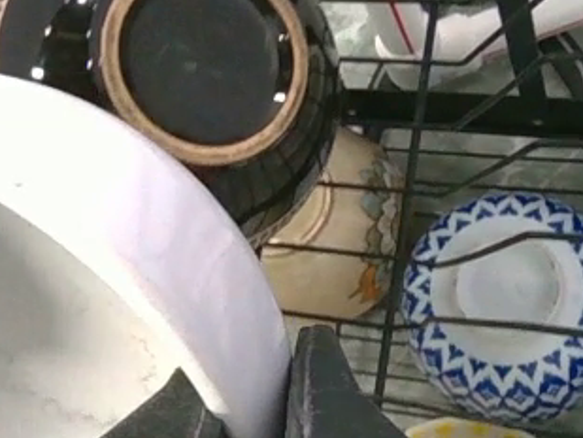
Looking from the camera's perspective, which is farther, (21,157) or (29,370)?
(29,370)

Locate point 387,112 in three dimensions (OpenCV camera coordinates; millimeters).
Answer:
(51, -56, 434)

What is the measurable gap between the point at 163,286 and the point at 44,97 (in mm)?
35

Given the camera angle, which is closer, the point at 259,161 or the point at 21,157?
the point at 21,157

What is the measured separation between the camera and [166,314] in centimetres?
9.5

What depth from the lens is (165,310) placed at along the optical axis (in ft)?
0.310

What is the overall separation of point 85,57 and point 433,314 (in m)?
0.234

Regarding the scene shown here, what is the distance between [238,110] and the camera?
0.208m

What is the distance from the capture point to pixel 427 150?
1.536 feet

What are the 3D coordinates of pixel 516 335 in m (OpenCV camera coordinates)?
(0.100, 0.052, 0.361)

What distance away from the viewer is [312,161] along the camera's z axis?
235 millimetres

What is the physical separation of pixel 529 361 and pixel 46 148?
30.4cm

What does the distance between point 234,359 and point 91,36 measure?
121 mm

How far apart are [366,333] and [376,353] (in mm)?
12

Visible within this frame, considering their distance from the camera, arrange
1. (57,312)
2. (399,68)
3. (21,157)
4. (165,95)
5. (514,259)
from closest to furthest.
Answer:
(21,157) → (57,312) → (165,95) → (514,259) → (399,68)

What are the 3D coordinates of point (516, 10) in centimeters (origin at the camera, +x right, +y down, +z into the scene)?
(8.1, -7.6, 29.7)

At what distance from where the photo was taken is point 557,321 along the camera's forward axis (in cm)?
35.8

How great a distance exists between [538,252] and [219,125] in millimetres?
208

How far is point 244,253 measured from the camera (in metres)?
0.115

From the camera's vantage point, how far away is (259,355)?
0.108 meters

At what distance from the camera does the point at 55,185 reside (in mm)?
96

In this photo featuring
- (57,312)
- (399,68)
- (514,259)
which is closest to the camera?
(57,312)

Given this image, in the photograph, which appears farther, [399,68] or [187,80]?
[399,68]
